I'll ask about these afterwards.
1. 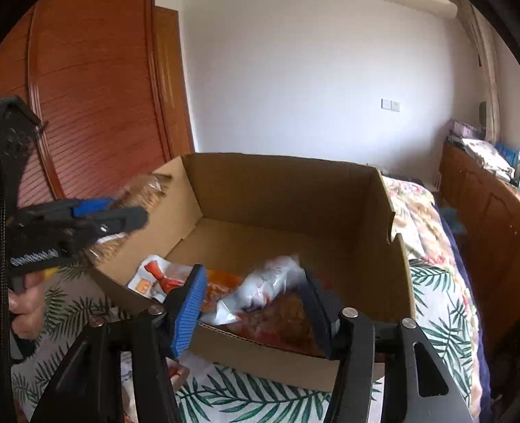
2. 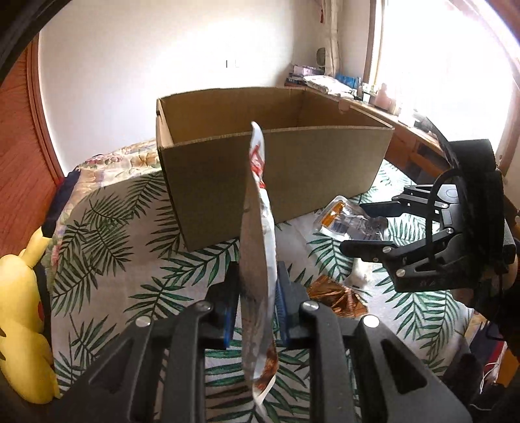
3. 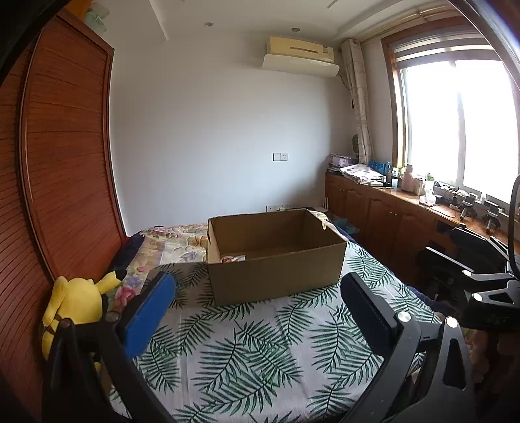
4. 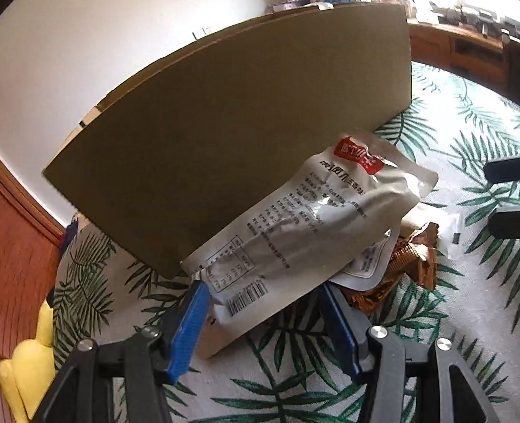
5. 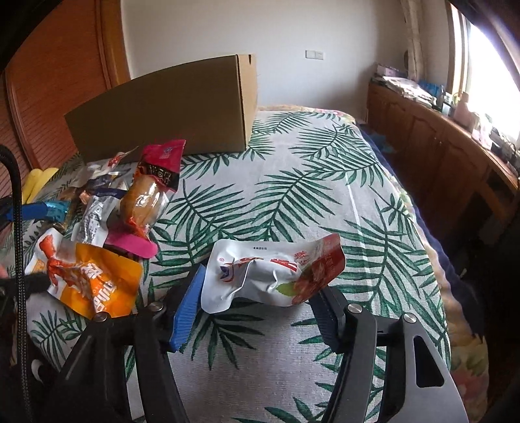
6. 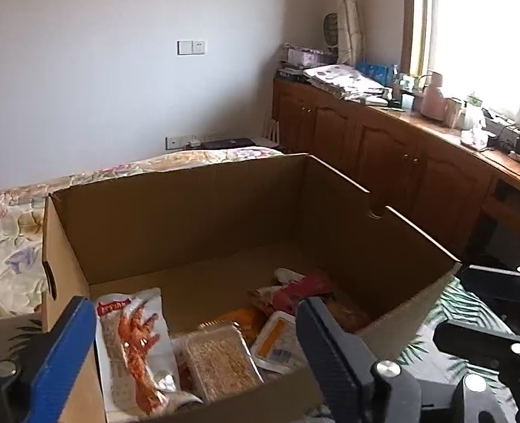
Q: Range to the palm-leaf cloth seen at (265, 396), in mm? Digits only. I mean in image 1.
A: 137
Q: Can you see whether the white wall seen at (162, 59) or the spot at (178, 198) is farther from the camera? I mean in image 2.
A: white wall seen at (162, 59)
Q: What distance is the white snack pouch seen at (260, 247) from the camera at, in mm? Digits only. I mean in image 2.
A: 94
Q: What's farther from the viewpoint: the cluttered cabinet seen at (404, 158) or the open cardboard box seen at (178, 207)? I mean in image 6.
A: cluttered cabinet
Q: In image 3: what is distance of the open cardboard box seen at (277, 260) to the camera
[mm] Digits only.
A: 383
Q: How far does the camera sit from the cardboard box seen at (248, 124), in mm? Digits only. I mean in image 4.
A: 128
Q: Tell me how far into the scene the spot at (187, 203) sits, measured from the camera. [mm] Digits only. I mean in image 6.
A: 348
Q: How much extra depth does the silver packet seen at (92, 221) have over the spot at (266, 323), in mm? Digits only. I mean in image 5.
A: 34
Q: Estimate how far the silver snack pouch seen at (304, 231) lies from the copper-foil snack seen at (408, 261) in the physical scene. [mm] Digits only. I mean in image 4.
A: 54
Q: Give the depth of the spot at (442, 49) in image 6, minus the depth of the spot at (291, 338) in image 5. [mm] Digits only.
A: 1438
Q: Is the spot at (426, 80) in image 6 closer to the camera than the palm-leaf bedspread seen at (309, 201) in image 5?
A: No
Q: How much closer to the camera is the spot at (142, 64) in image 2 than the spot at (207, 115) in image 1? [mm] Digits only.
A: 850
